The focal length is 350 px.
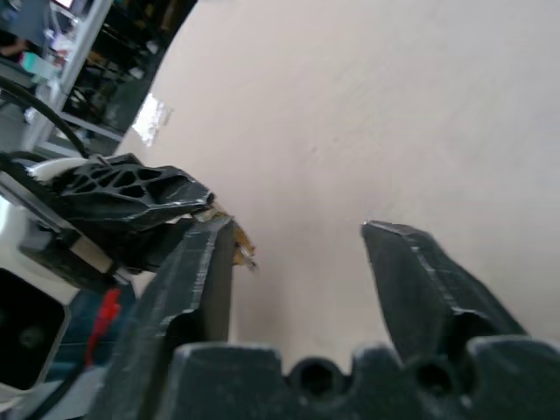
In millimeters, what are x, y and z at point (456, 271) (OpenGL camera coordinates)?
(37, -13, -71)

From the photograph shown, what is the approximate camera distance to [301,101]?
27.2cm

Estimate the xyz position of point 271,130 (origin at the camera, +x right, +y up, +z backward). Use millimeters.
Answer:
(-5, 65, -288)

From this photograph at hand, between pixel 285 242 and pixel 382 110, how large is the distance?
10.5 cm

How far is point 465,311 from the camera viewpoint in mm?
64

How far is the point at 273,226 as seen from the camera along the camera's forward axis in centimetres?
25.0

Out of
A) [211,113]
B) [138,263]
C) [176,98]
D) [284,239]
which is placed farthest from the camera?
[176,98]

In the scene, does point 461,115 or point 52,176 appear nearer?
point 52,176

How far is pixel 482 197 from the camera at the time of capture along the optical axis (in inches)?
6.23

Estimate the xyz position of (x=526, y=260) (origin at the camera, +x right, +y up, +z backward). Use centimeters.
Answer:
(10.0, -2.1, -13.9)

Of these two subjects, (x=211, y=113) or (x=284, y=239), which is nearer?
(x=284, y=239)

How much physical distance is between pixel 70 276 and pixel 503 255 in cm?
18.5

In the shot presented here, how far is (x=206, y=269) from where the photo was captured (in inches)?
2.72

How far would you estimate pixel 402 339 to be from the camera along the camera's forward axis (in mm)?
79

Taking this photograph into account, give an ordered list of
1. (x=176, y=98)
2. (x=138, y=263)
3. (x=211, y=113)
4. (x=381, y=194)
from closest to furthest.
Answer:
(x=138, y=263), (x=381, y=194), (x=211, y=113), (x=176, y=98)

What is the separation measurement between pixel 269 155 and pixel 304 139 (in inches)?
1.40

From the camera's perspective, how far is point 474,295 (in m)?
0.066

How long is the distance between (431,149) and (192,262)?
0.155 meters

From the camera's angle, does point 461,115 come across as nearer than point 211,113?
Yes

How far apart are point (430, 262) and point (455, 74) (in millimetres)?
154

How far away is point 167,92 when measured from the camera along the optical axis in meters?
0.491

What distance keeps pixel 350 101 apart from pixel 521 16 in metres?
0.098

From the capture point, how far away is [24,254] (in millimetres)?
146
